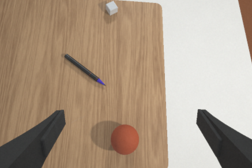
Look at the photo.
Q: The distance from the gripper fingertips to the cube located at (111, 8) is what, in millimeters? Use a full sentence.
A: From the fingertips, the distance to the cube located at (111, 8) comes to 387 millimeters.
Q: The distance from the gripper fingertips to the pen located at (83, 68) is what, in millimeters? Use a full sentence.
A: From the fingertips, the distance to the pen located at (83, 68) comes to 322 millimeters.
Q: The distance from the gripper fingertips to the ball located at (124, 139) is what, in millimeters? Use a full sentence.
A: From the fingertips, the distance to the ball located at (124, 139) comes to 251 millimeters.
